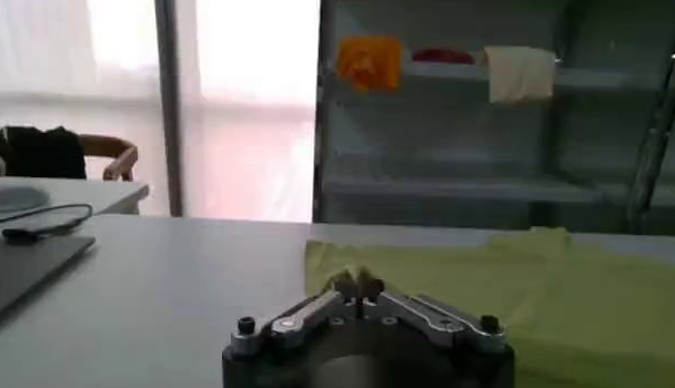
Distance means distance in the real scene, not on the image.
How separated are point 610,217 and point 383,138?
32.73 inches

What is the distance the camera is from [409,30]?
4.600 feet

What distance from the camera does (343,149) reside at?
1.488 meters

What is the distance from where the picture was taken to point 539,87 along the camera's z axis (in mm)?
1087

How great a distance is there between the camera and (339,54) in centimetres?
105.7

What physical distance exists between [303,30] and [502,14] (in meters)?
0.791

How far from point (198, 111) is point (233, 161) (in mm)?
276

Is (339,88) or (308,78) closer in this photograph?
(339,88)

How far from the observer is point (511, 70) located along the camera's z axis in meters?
1.073

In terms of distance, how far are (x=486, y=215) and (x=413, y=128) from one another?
19.16 inches

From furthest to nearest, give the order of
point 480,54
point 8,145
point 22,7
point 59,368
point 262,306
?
point 22,7 → point 8,145 → point 480,54 → point 262,306 → point 59,368

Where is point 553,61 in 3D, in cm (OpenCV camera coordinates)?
(63.5, -39.0, 107.6)

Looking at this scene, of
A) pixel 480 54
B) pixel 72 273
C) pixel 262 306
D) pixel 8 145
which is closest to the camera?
pixel 262 306

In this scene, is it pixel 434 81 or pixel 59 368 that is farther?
pixel 434 81

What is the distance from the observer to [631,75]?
43.17 inches

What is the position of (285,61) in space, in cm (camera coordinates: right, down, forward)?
(-22.6, -58.0, 159.9)

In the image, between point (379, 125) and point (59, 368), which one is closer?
point (59, 368)

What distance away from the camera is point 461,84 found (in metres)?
1.430

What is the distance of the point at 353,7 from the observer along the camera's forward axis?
1.374 metres

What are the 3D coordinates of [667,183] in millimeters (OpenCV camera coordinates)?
(1276, -41, 1417)

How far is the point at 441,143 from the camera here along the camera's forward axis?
4.906ft

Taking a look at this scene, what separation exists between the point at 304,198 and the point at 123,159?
0.780 metres

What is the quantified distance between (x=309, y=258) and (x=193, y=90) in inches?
56.62
